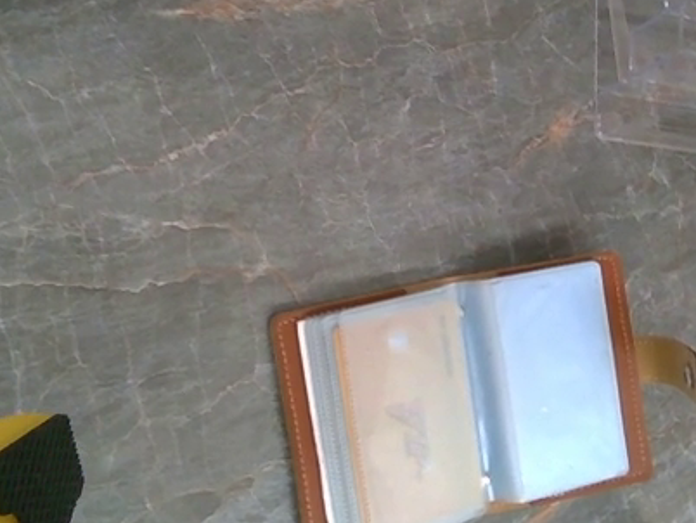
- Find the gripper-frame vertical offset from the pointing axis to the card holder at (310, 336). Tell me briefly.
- The gripper should go 9.0 cm down.
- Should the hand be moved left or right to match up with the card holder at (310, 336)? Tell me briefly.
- That's left.
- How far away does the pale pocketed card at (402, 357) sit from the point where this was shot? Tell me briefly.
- Its depth is about 27.1 cm.
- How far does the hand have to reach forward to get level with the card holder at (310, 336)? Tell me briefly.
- About 14.1 cm along the axis.
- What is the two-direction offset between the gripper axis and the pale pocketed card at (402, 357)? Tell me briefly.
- It's 0.3 cm left and 10.4 cm down.
